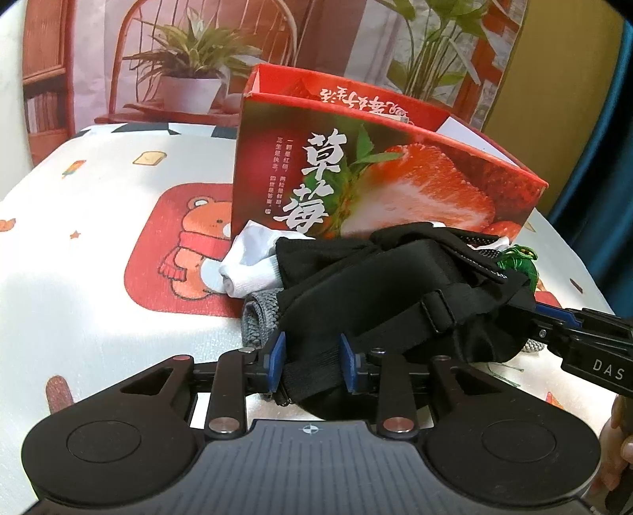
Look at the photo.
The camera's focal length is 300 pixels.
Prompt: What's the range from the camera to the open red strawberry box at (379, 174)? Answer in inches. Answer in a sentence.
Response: The distance from the camera to the open red strawberry box at (379, 174) is 8.3 inches.

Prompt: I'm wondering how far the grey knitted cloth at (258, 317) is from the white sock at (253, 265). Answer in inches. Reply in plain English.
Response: Straight-line distance, the white sock at (253, 265) to the grey knitted cloth at (258, 317): 1.6 inches.

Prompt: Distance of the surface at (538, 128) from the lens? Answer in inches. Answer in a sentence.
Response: The photo places the surface at (538, 128) at a depth of 22.0 inches.

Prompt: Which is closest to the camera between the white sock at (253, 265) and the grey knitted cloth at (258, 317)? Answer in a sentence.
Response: The nearer to the camera, of the white sock at (253, 265) and the grey knitted cloth at (258, 317), is the grey knitted cloth.

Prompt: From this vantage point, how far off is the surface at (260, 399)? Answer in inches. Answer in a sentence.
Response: The camera is separated from the surface at (260, 399) by 6.0 inches.

